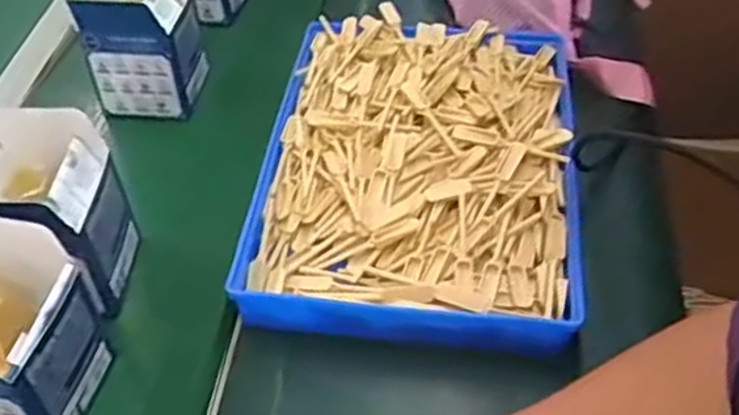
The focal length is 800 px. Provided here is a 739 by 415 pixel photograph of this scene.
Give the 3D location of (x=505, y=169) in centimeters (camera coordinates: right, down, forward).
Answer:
(10.1, -2.8, 59.9)

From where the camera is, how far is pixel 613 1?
1.07m

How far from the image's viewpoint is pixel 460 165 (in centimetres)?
60.3

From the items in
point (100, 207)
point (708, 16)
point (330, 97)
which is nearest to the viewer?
point (100, 207)

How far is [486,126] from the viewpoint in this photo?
626mm

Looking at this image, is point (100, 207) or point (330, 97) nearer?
point (100, 207)

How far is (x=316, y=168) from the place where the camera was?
622mm

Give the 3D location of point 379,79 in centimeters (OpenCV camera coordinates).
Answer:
(0.8, -10.8, 67.2)

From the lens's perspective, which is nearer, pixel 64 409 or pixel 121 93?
pixel 64 409

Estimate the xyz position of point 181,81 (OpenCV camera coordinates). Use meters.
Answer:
(-0.163, -0.109, 0.691)

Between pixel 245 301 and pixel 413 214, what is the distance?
0.14 m

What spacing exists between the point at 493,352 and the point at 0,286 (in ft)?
1.05

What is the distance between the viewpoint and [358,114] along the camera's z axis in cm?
64.8

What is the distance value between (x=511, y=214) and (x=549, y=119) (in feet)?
0.38

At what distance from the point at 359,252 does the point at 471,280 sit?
0.08 metres

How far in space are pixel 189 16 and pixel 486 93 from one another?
276mm

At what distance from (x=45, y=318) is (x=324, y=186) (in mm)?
232

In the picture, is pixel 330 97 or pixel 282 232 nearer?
pixel 282 232

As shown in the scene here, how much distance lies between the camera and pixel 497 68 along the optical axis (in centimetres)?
68.6

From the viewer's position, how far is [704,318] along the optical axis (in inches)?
18.46

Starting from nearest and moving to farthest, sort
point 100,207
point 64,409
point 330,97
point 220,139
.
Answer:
point 64,409 < point 100,207 < point 330,97 < point 220,139

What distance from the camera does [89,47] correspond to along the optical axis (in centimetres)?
66.7

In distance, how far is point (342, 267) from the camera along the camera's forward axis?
56.5 cm
